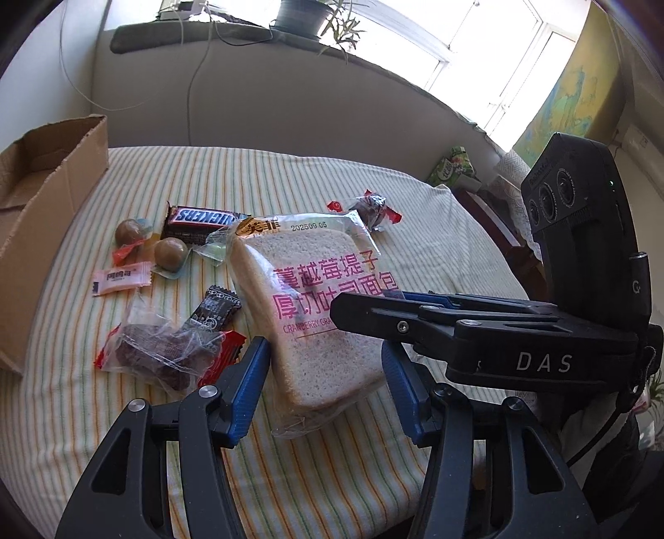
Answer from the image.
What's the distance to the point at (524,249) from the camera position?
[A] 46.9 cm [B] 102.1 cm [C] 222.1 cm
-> [B] 102.1 cm
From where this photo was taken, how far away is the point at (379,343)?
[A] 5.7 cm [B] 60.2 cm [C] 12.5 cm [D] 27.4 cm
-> [C] 12.5 cm
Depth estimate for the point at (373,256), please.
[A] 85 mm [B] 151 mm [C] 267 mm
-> [B] 151 mm
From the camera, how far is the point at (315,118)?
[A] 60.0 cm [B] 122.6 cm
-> [A] 60.0 cm
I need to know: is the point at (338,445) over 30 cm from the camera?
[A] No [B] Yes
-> [A] No
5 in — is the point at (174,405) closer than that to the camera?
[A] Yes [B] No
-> [A] Yes
